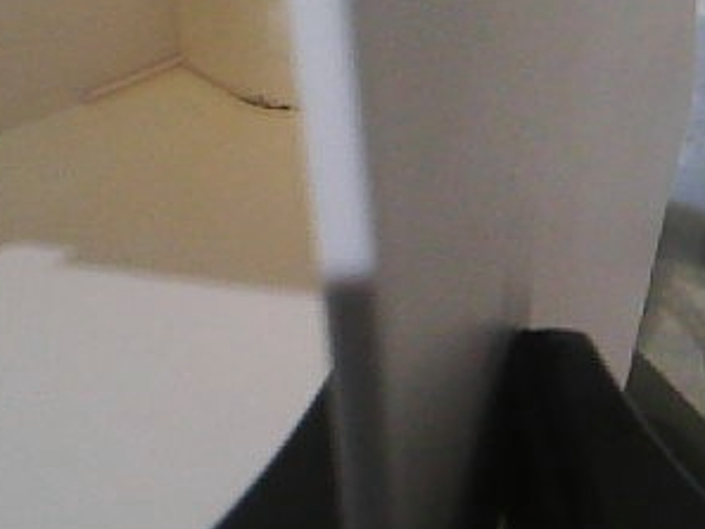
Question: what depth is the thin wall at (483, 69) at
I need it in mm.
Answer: Roughly 116 mm.

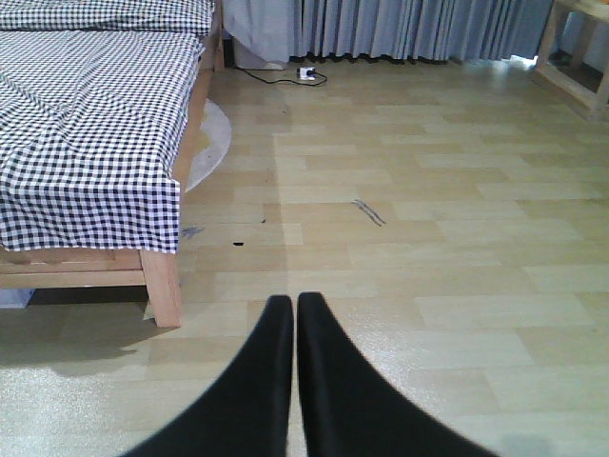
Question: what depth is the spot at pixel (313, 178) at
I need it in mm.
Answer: Roughly 1952 mm.

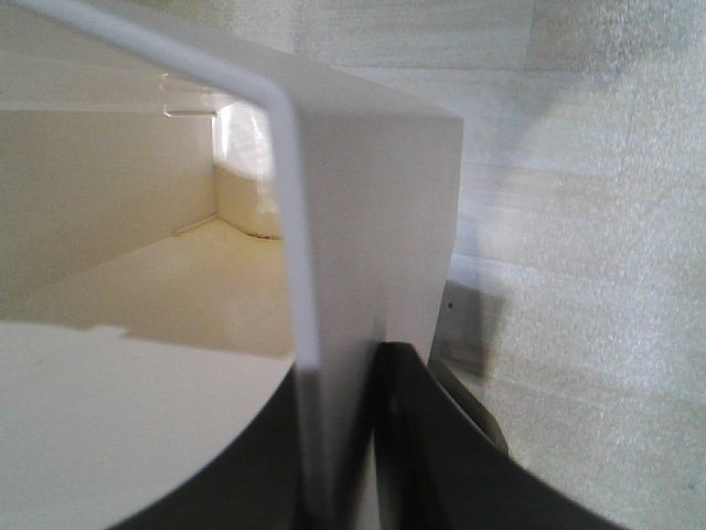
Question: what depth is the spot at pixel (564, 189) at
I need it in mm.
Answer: Roughly 706 mm.

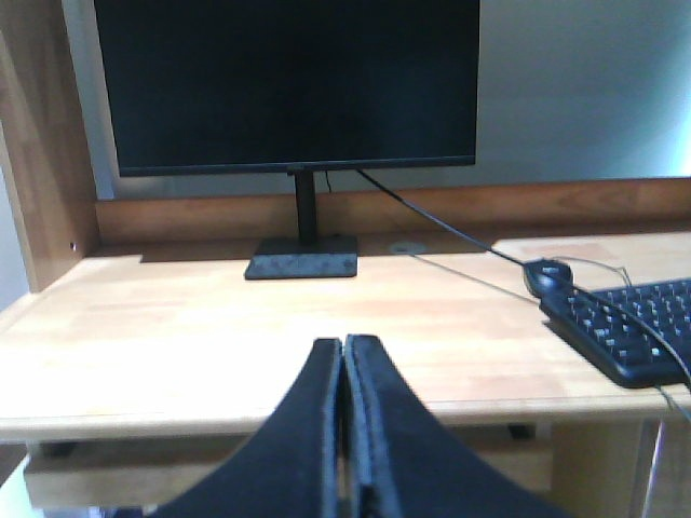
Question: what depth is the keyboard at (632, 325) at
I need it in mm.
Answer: Roughly 574 mm.

